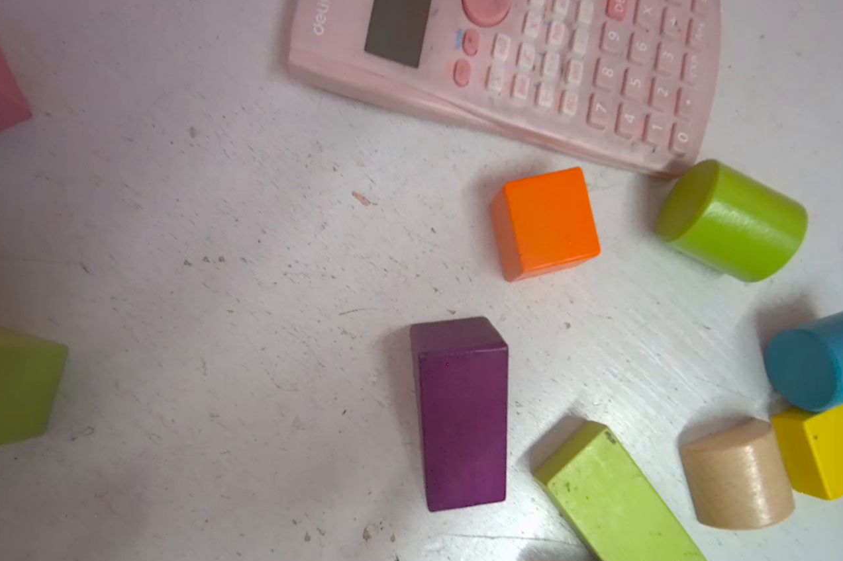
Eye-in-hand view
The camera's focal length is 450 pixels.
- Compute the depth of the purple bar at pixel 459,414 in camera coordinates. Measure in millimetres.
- 145 millimetres
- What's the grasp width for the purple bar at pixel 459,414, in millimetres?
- 29 millimetres
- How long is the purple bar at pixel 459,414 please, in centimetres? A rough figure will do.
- 6 centimetres
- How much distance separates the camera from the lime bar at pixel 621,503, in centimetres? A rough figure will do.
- 15 centimetres
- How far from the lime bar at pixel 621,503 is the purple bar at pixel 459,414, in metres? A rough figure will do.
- 0.06 metres
